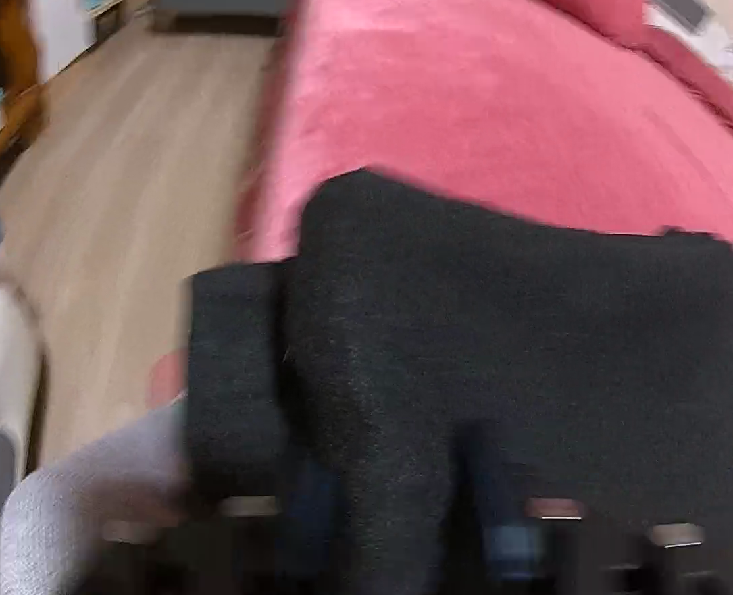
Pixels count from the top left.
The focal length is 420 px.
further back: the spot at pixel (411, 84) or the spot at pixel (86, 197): the spot at pixel (86, 197)
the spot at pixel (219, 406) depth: 121 mm
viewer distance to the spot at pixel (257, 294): 150 mm
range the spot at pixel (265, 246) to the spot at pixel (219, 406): 118 mm
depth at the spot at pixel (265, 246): 222 mm
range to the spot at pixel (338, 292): 137 mm
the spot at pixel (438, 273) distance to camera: 158 mm
